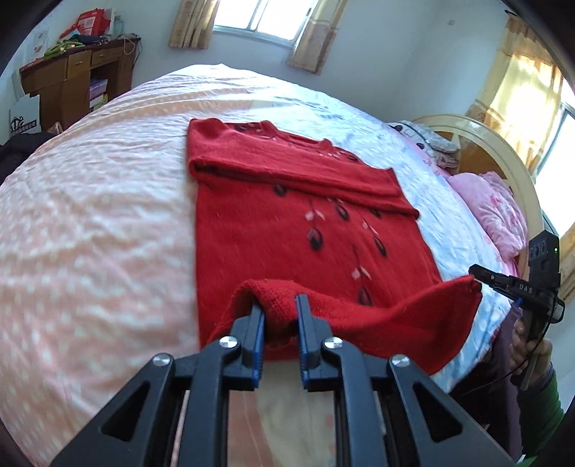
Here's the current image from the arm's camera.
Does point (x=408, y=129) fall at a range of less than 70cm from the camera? no
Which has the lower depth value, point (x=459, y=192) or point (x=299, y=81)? point (x=459, y=192)
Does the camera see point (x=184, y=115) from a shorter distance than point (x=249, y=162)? no
